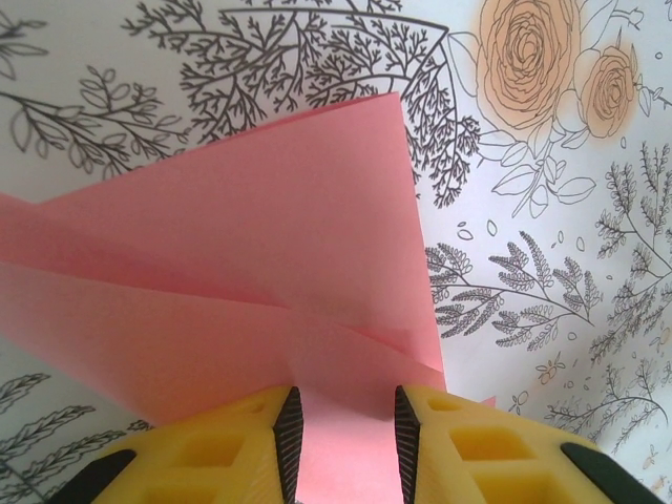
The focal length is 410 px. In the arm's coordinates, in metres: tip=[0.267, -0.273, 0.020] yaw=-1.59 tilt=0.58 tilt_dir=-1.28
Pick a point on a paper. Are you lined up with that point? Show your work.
Paper: at (263, 261)
Where the gripper would land: (341, 396)
Error right in the image ≈ -0.016 m
Error up in the image ≈ 0.036 m
Image right, in the arm's axes = (cos(yaw), sin(yaw)) = (cos(-1.59), sin(-1.59)) = (-0.019, -1.000)
Image up, in the arm's axes = (-sin(yaw), cos(yaw)) = (1.000, -0.019)
Move = error right × image right + error up × image up = -0.016 × (-0.019, -1.000) + 0.036 × (1.000, -0.019) = (0.036, 0.015) m
New position = tip + move = (0.267, -0.273) + (0.036, 0.015) = (0.303, -0.258) m
Length of the move = √(0.036² + 0.015²) = 0.039 m
Lined up (within 0.02 m)? 0.039 ≥ 0.02, so no
